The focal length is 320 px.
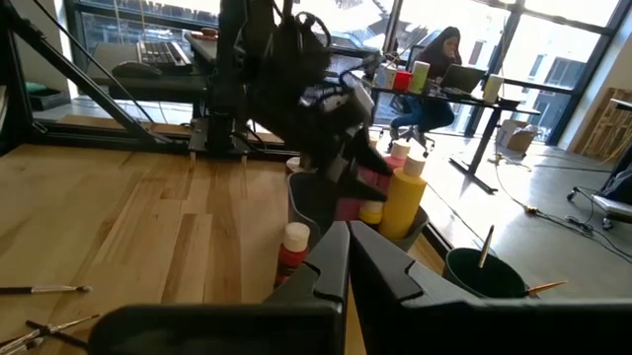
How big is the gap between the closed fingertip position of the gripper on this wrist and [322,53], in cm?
26.8

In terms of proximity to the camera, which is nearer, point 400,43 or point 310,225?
point 310,225

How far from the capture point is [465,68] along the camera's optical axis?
8.516ft

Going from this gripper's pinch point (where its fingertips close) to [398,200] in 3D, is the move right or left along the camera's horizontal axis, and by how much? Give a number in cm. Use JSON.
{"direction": "right", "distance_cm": 9.6}

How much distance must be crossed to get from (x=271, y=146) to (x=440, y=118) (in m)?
2.494

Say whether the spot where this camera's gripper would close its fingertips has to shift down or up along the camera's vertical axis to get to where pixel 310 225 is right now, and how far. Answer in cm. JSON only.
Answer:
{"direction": "down", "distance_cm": 4.5}

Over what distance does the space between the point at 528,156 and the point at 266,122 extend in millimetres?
4744

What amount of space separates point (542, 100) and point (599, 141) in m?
1.009

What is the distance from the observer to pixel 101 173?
56.5cm

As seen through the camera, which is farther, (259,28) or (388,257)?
(259,28)

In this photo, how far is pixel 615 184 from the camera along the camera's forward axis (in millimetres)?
2933

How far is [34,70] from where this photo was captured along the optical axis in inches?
108.29

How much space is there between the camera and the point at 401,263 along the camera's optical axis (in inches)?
2.86

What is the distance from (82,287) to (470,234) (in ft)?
7.571

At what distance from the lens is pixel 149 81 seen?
92.4 cm

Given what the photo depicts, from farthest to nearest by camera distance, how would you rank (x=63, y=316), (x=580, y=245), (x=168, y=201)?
(x=580, y=245) → (x=168, y=201) → (x=63, y=316)

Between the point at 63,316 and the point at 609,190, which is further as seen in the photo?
the point at 609,190

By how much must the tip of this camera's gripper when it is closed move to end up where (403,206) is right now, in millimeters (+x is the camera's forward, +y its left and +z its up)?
(341, -103, -23)

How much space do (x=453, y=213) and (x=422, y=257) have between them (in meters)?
2.148

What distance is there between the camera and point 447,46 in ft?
9.286

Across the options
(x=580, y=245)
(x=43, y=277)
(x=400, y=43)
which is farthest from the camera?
(x=400, y=43)

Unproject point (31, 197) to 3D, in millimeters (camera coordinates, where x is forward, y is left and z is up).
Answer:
(471, 435, -30)

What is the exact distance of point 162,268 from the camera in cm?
39.7

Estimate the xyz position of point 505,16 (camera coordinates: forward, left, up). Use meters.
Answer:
(3.555, -2.051, 1.813)

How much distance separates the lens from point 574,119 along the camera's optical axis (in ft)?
14.896

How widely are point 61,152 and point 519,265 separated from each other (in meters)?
2.313

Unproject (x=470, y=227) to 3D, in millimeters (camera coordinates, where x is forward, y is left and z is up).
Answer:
(2317, -1077, -364)
